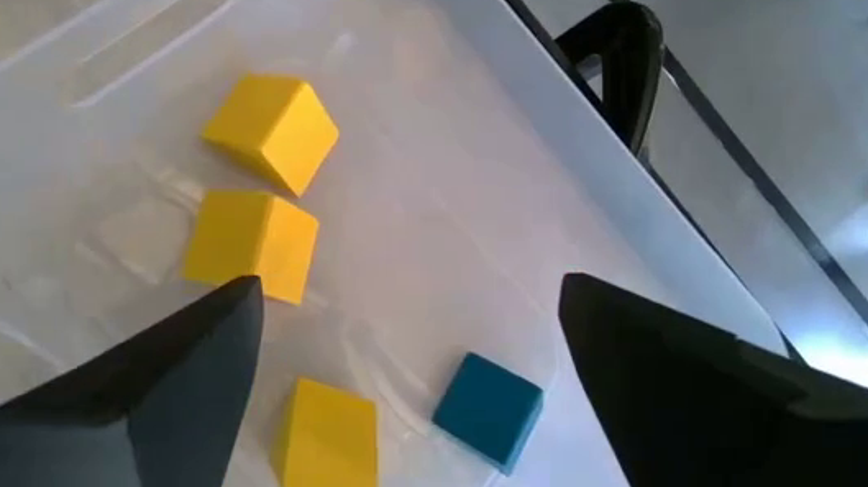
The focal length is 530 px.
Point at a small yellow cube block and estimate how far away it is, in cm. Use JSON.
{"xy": [324, 455], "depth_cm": 17.3}
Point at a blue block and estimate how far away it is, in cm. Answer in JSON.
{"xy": [488, 412], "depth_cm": 19.6}
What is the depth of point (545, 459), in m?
0.214
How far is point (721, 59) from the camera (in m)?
1.624
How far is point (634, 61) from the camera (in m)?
0.233
